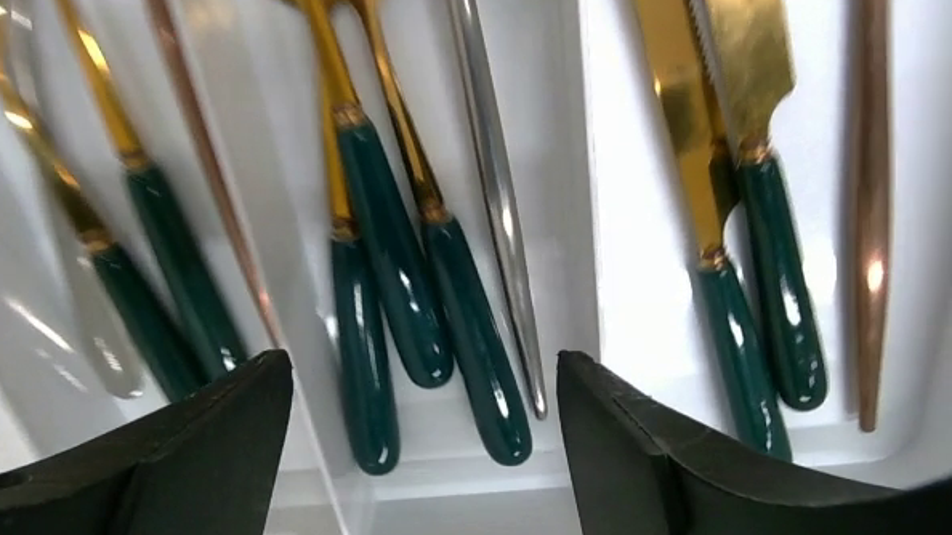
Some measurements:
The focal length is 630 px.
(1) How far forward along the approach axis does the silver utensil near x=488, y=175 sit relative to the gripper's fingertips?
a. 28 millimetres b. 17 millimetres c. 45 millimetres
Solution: c
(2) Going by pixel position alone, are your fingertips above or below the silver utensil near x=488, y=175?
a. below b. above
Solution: a
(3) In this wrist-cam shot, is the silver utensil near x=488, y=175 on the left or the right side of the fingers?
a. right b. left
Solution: a
